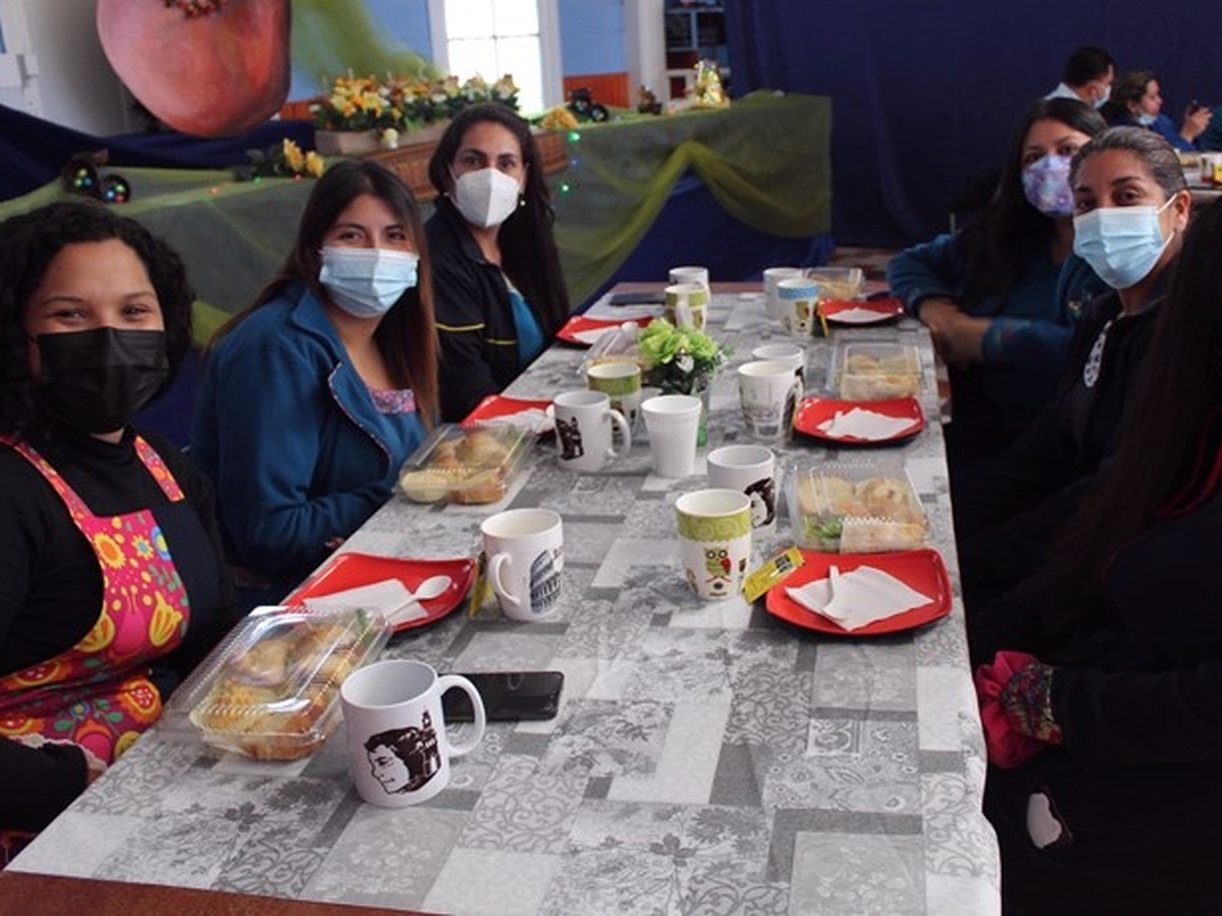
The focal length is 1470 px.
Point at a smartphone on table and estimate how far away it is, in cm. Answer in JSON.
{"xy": [507, 696], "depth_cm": 114.5}
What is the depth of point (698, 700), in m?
1.145
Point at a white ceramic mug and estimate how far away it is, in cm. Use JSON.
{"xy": [402, 730], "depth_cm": 102.1}
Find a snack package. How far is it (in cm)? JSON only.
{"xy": [279, 680], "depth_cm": 113.8}
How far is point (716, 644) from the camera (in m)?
1.227
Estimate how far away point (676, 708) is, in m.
1.136
